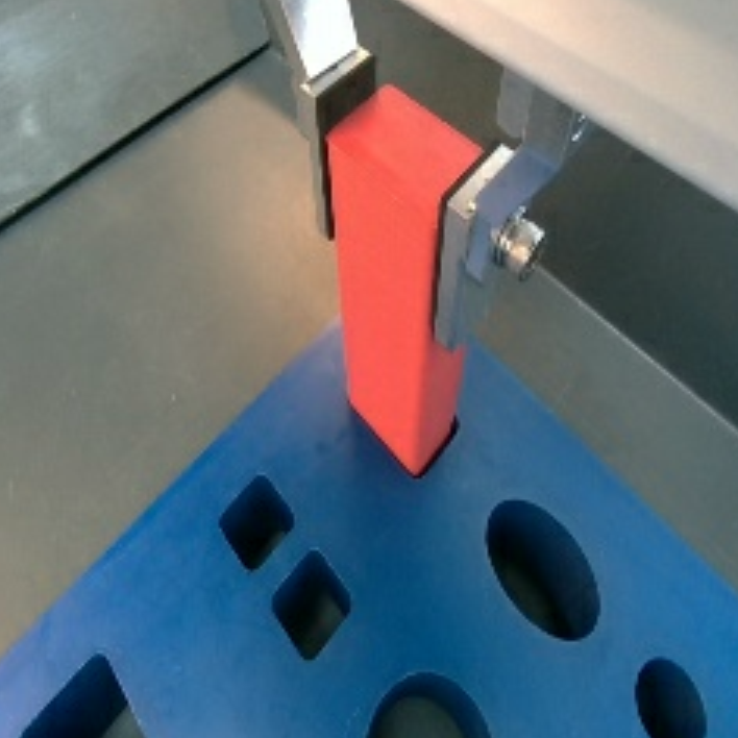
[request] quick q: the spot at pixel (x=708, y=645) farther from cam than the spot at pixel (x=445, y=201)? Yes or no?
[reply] yes
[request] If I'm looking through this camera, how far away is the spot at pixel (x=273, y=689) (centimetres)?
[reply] 16.4 centimetres
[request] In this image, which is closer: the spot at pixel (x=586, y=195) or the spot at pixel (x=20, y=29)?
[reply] the spot at pixel (x=586, y=195)
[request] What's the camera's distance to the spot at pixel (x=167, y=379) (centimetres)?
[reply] 27.6 centimetres
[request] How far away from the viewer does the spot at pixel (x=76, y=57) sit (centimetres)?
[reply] 34.5 centimetres
